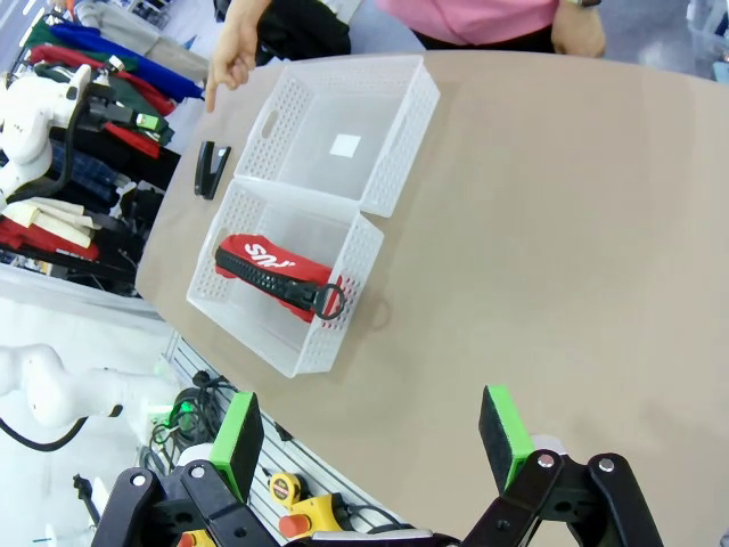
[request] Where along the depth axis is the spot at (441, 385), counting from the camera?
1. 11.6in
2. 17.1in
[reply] 2
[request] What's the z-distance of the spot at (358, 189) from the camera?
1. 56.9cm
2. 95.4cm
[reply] 1
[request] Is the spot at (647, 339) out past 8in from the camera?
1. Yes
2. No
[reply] 1
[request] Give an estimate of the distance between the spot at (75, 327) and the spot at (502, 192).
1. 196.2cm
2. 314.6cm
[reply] 1
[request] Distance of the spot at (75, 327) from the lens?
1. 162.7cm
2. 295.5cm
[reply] 1
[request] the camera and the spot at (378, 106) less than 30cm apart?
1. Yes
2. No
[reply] 2
